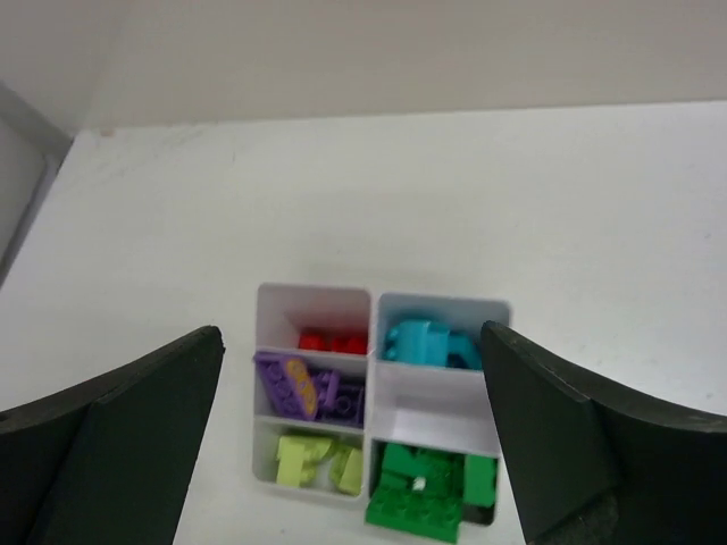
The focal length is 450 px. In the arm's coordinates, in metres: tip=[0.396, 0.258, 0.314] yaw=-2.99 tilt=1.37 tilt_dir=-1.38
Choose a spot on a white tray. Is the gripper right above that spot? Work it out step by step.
White tray: at (435, 408)
Spot straight below the gripper: (429, 446)
Error right in the image ≈ 0.008 m
Error up in the image ≈ 0.032 m
Image right, in the arm's axes = (cos(yaw), sin(yaw)) = (cos(-2.99), sin(-2.99)) = (-0.989, -0.151)
Image up, in the arm's axes = (-sin(yaw), cos(yaw)) = (0.151, -0.989)
Move = error right × image right + error up × image up = 0.008 × (-0.989, -0.151) + 0.032 × (0.151, -0.989) = (-0.003, -0.033) m
Target = tip + move = (0.396, 0.258) + (-0.003, -0.033) = (0.393, 0.225) m
Length of the move = √((-0.003)² + (-0.033)²) = 0.033 m
Lined up (within 0.02 m)? 0.033 ≥ 0.02, so no
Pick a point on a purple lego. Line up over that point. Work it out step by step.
Purple lego: at (284, 374)
Spot straight below the gripper: (429, 446)
Error right in the image ≈ -0.096 m
Error up in the image ≈ 0.042 m
Image right, in the arm's axes = (cos(yaw), sin(yaw)) = (cos(-2.99), sin(-2.99)) = (-0.989, -0.151)
Image up, in the arm's axes = (-sin(yaw), cos(yaw)) = (0.151, -0.989)
Move = error right × image right + error up × image up = -0.096 × (-0.989, -0.151) + 0.042 × (0.151, -0.989) = (0.101, -0.027) m
Target = tip + move = (0.396, 0.258) + (0.101, -0.027) = (0.497, 0.231) m
Length of the move = √(0.101² + (-0.027)²) = 0.105 m
Lined up to begin with (within 0.02 m)? 0.105 ≥ 0.02, so no
